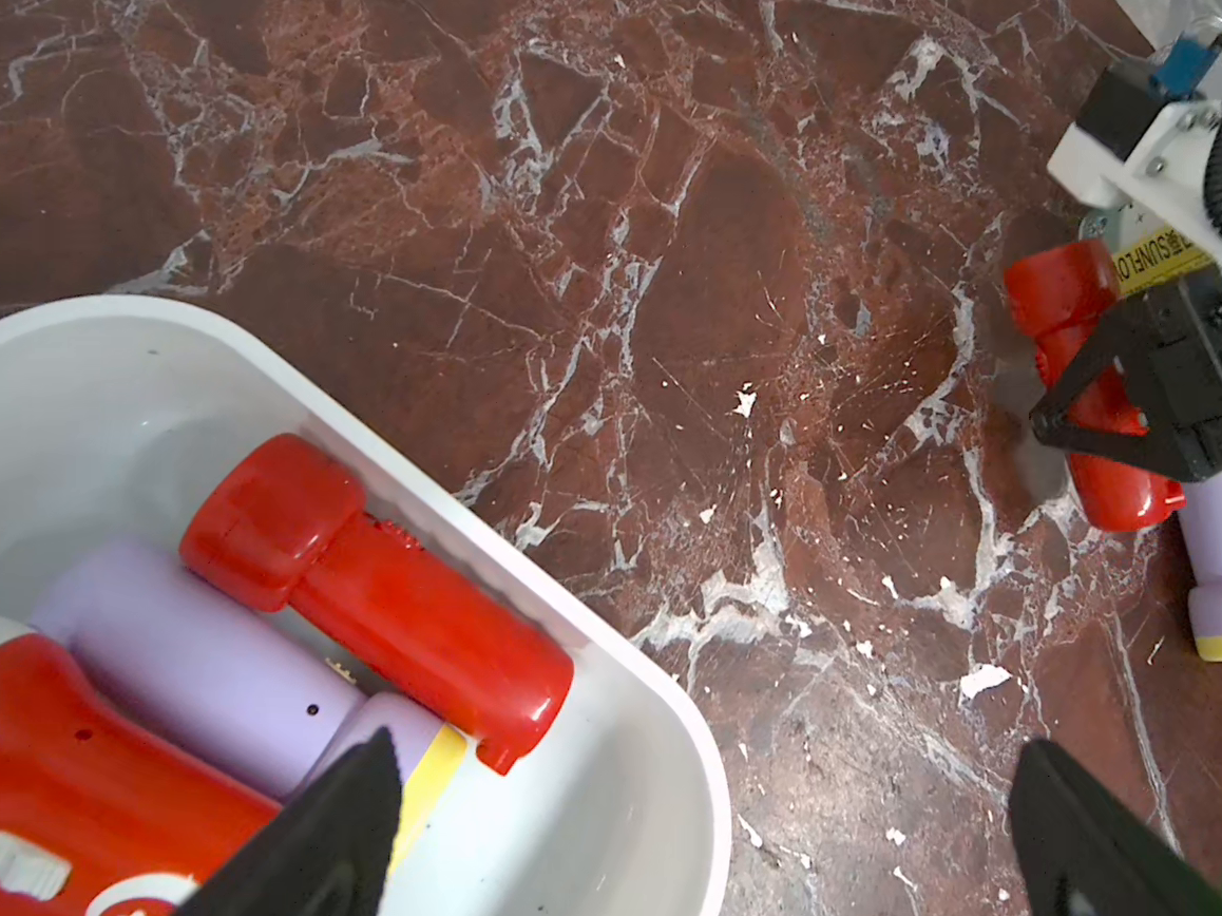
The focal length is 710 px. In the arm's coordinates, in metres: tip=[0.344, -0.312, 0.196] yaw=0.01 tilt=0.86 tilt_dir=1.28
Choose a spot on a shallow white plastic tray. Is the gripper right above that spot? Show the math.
Shallow white plastic tray: pixel (71, 427)
Where the gripper would land: (553, 696)
Error right in the image ≈ -0.149 m
Error up in the image ≈ 0.072 m
Image right, in the arm's axes = (cos(yaw), sin(yaw)) = (cos(0.01), sin(0.01)) = (1.000, 0.010)
Image up, in the arm's axes = (-sin(yaw), cos(yaw)) = (-0.010, 1.000)
Move = error right × image right + error up × image up = -0.149 × (1.000, 0.010) + 0.072 × (-0.010, 1.000) = (-0.150, 0.071) m
Target = tip + move = (0.344, -0.312) + (-0.150, 0.071) = (0.194, -0.241) m
Length of the move = √((-0.150)² + 0.071²) = 0.166 m
Lined up (within 0.02 m)? 0.166 ≥ 0.02, so no
